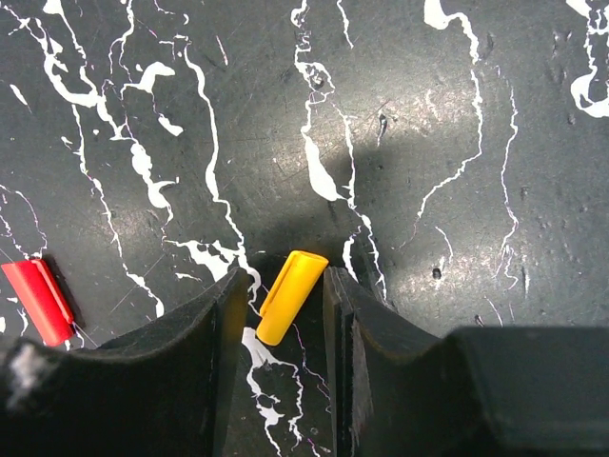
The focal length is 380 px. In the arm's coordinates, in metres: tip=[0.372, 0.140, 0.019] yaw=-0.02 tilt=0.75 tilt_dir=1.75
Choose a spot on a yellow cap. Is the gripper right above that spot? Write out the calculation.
Yellow cap: at (303, 268)
Spot straight below the gripper: (284, 274)
Offset right in the image ~ 0.008 m
Offset up in the image ~ 0.003 m
Image right, in the arm's axes = (cos(yaw), sin(yaw)) = (cos(-0.02), sin(-0.02)) = (1.000, -0.020)
Image up, in the arm's axes = (-sin(yaw), cos(yaw)) = (0.020, 1.000)
Move = offset right * image right + offset up * image up = 0.008 * (1.000, -0.020) + 0.003 * (0.020, 1.000) = (0.008, 0.003) m
Goal = tip + move = (0.372, 0.140) + (0.008, 0.003) = (0.380, 0.143) m
Distance to move = sqrt(0.008**2 + 0.003**2) = 0.009 m
Lined up (within 0.02 m)? 0.009 < 0.02, so yes
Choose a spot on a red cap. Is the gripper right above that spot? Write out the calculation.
Red cap: at (30, 278)
Spot straight below the gripper: (284, 274)
Offset right in the image ~ -0.111 m
Offset up in the image ~ -0.005 m
Image right, in the arm's axes = (cos(yaw), sin(yaw)) = (cos(-0.02), sin(-0.02)) = (1.000, -0.020)
Image up, in the arm's axes = (-sin(yaw), cos(yaw)) = (0.020, 1.000)
Move = offset right * image right + offset up * image up = -0.111 * (1.000, -0.020) + (-0.005) * (0.020, 1.000) = (-0.111, -0.003) m
Goal = tip + move = (0.372, 0.140) + (-0.111, -0.003) = (0.261, 0.137) m
Distance to move = sqrt((-0.111)**2 + (-0.003)**2) = 0.111 m
Lined up (within 0.02 m)? 0.111 >= 0.02, so no
